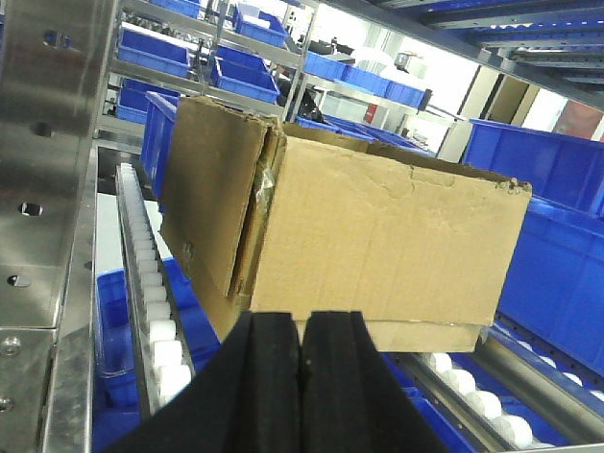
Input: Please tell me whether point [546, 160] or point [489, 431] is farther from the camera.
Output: point [546, 160]
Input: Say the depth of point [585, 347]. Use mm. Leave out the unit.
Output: 655
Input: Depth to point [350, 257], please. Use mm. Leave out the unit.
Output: 432
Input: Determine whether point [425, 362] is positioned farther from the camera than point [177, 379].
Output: Yes
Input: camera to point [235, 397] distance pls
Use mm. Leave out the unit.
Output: 81
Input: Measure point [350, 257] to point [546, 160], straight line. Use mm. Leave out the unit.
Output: 752
